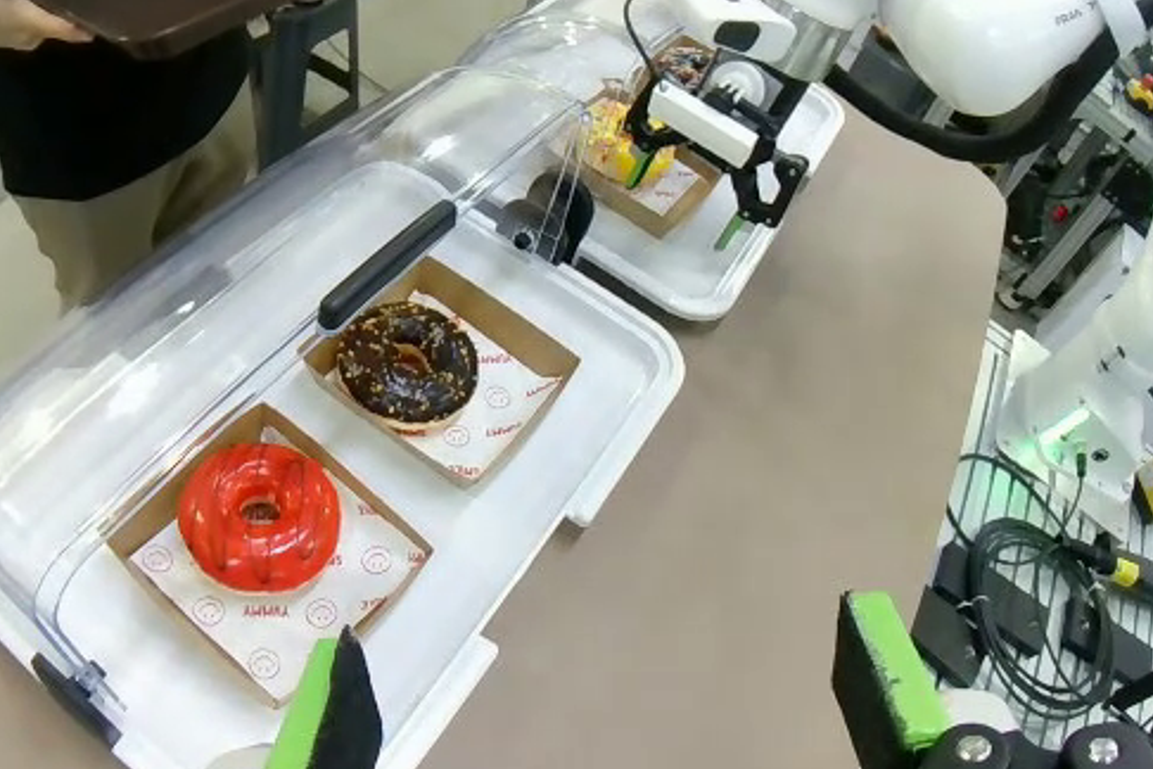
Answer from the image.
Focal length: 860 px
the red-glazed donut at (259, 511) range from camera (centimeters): 50
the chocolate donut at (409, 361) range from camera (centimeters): 59
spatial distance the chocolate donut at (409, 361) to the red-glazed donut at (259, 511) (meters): 0.15
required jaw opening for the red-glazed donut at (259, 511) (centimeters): 9
